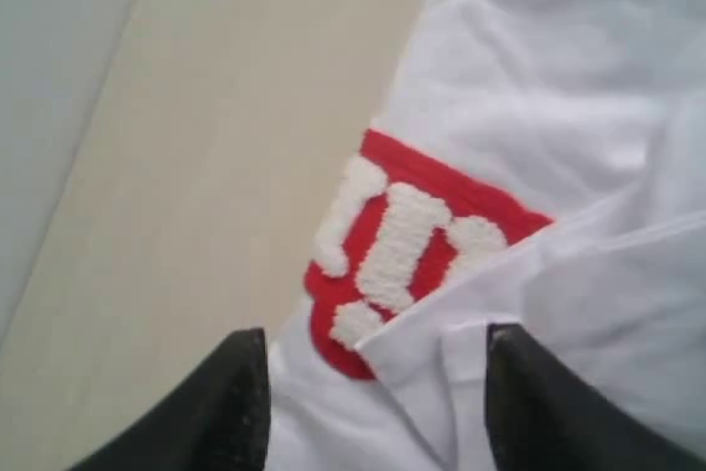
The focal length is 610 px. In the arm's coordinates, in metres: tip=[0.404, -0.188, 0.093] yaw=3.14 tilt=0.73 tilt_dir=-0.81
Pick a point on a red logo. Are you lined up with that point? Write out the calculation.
Red logo: pixel (409, 223)
Going straight down, the gripper lands at: (546, 339)
Offset right in the picture: about -0.038 m
Offset up in the picture: about 0.041 m
Picture right, in the arm's axes = (cos(yaw), sin(yaw)) = (cos(3.14), sin(3.14)) = (-1.000, 0.002)
Picture up, in the arm's axes = (-sin(yaw), cos(yaw)) = (-0.002, -1.000)
Move = offset right * picture right + offset up * picture up = -0.038 * (-1.000, 0.002) + 0.041 * (-0.002, -1.000) = (0.038, -0.041) m
New position = tip + move = (0.404, -0.188) + (0.038, -0.041) = (0.442, -0.229) m
Length of the move = sqrt(0.038^2 + (-0.041)^2) = 0.056 m
Lined up (within 0.02 m)? 0.056 >= 0.02, so no
